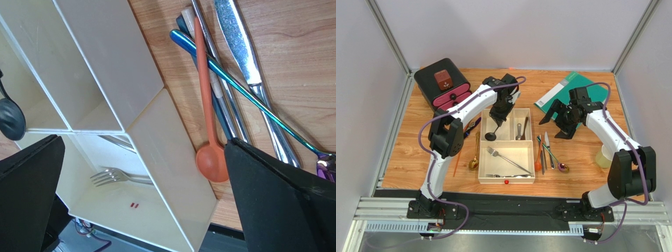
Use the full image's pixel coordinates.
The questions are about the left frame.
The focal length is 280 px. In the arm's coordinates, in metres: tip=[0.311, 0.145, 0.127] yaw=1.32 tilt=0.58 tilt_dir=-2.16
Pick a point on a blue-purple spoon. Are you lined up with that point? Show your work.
Blue-purple spoon: pixel (262, 107)
Where the gripper would land: (219, 49)
Error right in the image ≈ 0.043 m
Error up in the image ≈ -0.036 m
Image right, in the arm's axes = (cos(yaw), sin(yaw)) = (cos(1.32), sin(1.32)) = (0.248, 0.969)
Image up, in the arm's axes = (-sin(yaw), cos(yaw)) = (-0.969, 0.248)
Move = error right × image right + error up × image up = 0.043 × (0.248, 0.969) + (-0.036) × (-0.969, 0.248) = (0.046, 0.033) m
Goal = tip + move = (0.311, 0.145) + (0.046, 0.033) = (0.357, 0.178) m
Length of the move = √(0.046² + 0.033²) = 0.057 m
Lined up (within 0.02 m)? 0.057 ≥ 0.02, so no
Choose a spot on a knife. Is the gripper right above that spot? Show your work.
Knife: pixel (238, 48)
Where the gripper would land: (219, 49)
Error right in the image ≈ 0.015 m
Error up in the image ≈ 0.006 m
Image right, in the arm's axes = (cos(yaw), sin(yaw)) = (cos(1.32), sin(1.32)) = (0.248, 0.969)
Image up, in the arm's axes = (-sin(yaw), cos(yaw)) = (-0.969, 0.248)
Move = error right × image right + error up × image up = 0.015 × (0.248, 0.969) + 0.006 × (-0.969, 0.248) = (-0.002, 0.016) m
Goal = tip + move = (0.311, 0.145) + (-0.002, 0.016) = (0.309, 0.161) m
Length of the move = √((-0.002)² + 0.016²) = 0.016 m
Lined up (within 0.02 m)? 0.016 < 0.02, so yes
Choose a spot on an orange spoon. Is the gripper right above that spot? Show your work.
Orange spoon: pixel (206, 101)
Where the gripper would land: (219, 49)
Error right in the image ≈ 0.000 m
Error up in the image ≈ -0.043 m
Image right, in the arm's axes = (cos(yaw), sin(yaw)) = (cos(1.32), sin(1.32)) = (0.248, 0.969)
Image up, in the arm's axes = (-sin(yaw), cos(yaw)) = (-0.969, 0.248)
Move = error right × image right + error up × image up = 0.000 × (0.248, 0.969) + (-0.043) × (-0.969, 0.248) = (0.042, -0.011) m
Goal = tip + move = (0.311, 0.145) + (0.042, -0.011) = (0.353, 0.134) m
Length of the move = √(0.042² + (-0.011)²) = 0.043 m
Lined up (within 0.02 m)? 0.043 ≥ 0.02, so no
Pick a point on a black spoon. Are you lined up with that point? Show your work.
Black spoon: pixel (10, 118)
Where the gripper would land: (219, 49)
Error right in the image ≈ -0.204 m
Error up in the image ≈ -0.109 m
Image right, in the arm's axes = (cos(yaw), sin(yaw)) = (cos(1.32), sin(1.32)) = (0.248, 0.969)
Image up, in the arm's axes = (-sin(yaw), cos(yaw)) = (-0.969, 0.248)
Move = error right × image right + error up × image up = -0.204 × (0.248, 0.969) + (-0.109) × (-0.969, 0.248) = (0.055, -0.225) m
Goal = tip + move = (0.311, 0.145) + (0.055, -0.225) = (0.366, -0.080) m
Length of the move = √(0.055² + (-0.225)²) = 0.232 m
Lined up (within 0.02 m)? 0.232 ≥ 0.02, so no
